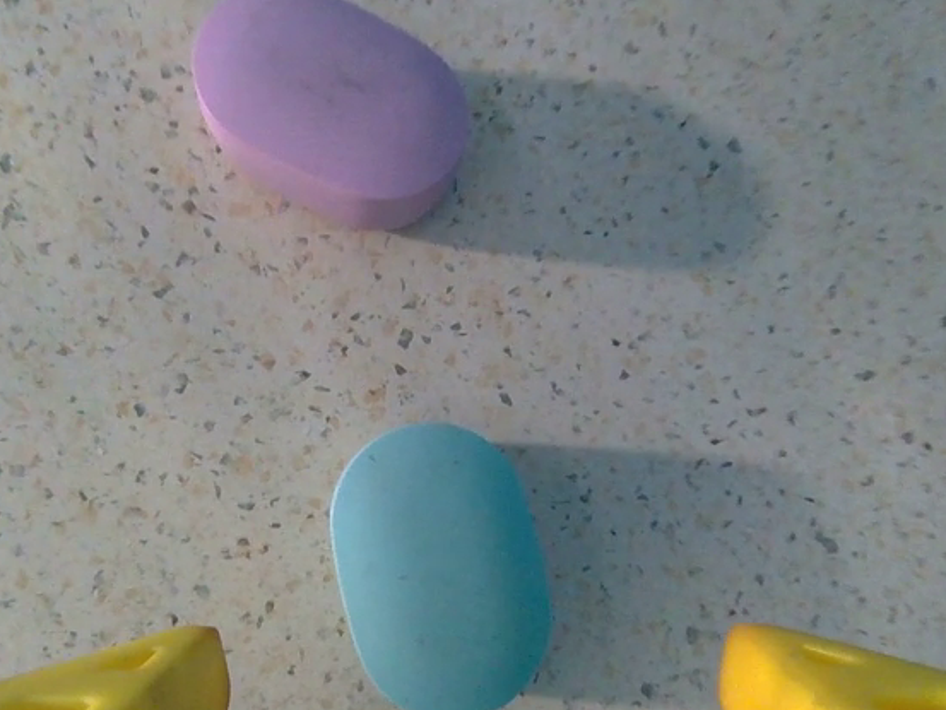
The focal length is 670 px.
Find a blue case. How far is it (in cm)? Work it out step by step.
Position in the image: (440, 567)
Edge pixels: (343, 598), (539, 546)
Apparent span = √((539 - 343)² + (598 - 546)²) = 203 px
Physical span ≈ 4.0 cm
Depth = focal length × physical span / apparent span = 670 × 4.0 / 203 = 13.2 cm
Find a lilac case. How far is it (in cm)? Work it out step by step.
Position in the image: (332, 105)
Edge pixels: (195, 38), (456, 169)
Apparent span = √((456 - 195)² + (169 - 38)²) = 292 px
Physical span ≈ 6.0 cm
Depth = focal length × physical span / apparent span = 670 × 6.0 / 292 = 13.8 cm
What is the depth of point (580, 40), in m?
0.178
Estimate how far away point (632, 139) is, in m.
0.177
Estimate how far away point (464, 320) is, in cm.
16.4
